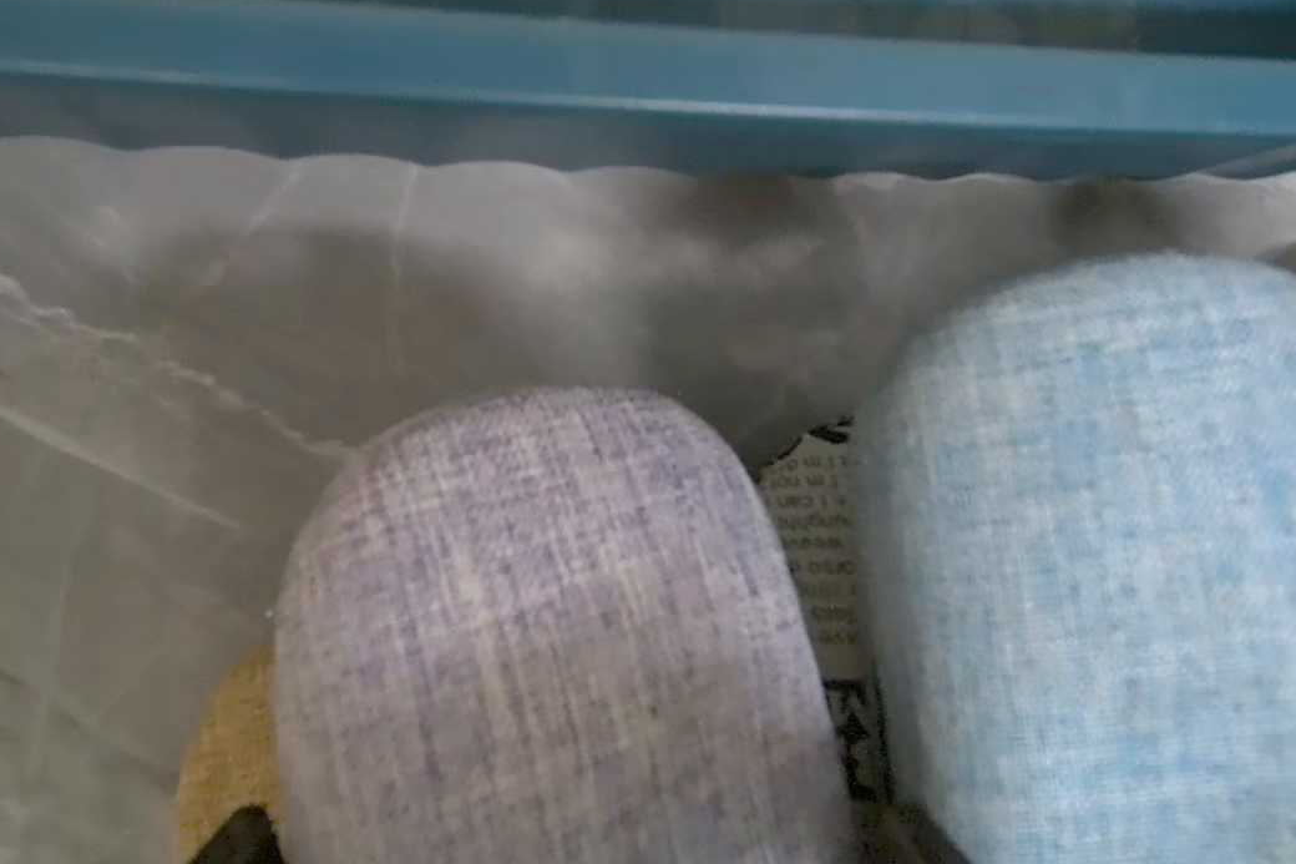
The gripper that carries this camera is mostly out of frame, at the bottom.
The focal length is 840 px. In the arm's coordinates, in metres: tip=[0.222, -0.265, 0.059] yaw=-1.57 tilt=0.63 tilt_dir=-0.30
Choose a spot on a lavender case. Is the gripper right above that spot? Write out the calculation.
Lavender case: pixel (546, 682)
Spot straight below the gripper: (572, 860)
Offset right in the image ≈ -0.007 m
Offset up in the image ≈ 0.023 m
Image right, in the arm's axes = (cos(yaw), sin(yaw)) = (cos(-1.57), sin(-1.57)) = (0.001, -1.000)
Image up, in the arm's axes = (-sin(yaw), cos(yaw)) = (1.000, 0.001)
Move = offset right * image right + offset up * image up = -0.007 * (0.001, -1.000) + 0.023 * (1.000, 0.001) = (0.023, 0.007) m
Target = tip + move = (0.222, -0.265) + (0.023, 0.007) = (0.245, -0.258) m
Distance to move = sqrt(0.023^2 + 0.007^2) = 0.024 m
Lined up (within 0.02 m)? 0.024 >= 0.02, so no
